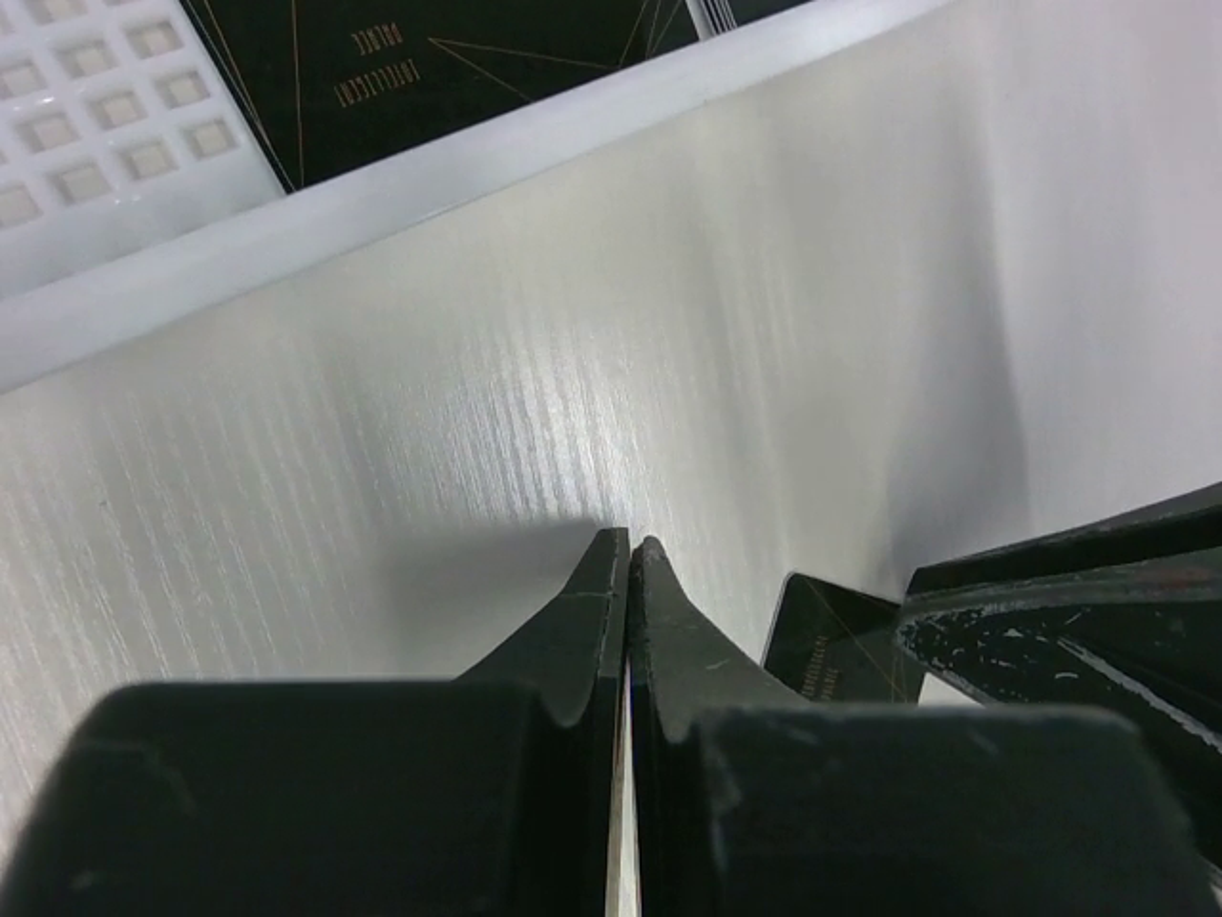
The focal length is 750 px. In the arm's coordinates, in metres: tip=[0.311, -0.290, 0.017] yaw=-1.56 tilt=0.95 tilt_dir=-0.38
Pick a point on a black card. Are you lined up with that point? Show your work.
Black card: pixel (340, 85)
Where the gripper would land if lowered straight down: (618, 553)
Error right in the image ~ -0.053 m
Error up in the image ~ 0.082 m
Image right, in the arm's axes = (cos(yaw), sin(yaw)) = (cos(-1.56), sin(-1.56)) = (0.011, -1.000)
Image up, in the arm's axes = (-sin(yaw), cos(yaw)) = (1.000, 0.011)
Move = error right * image right + error up * image up = -0.053 * (0.011, -1.000) + 0.082 * (1.000, 0.011) = (0.081, 0.054) m
New position = tip + move = (0.311, -0.290) + (0.081, 0.054) = (0.392, -0.236) m
Distance to move = sqrt(0.081**2 + 0.054**2) = 0.097 m
Lined up (within 0.02 m)? 0.097 >= 0.02, so no
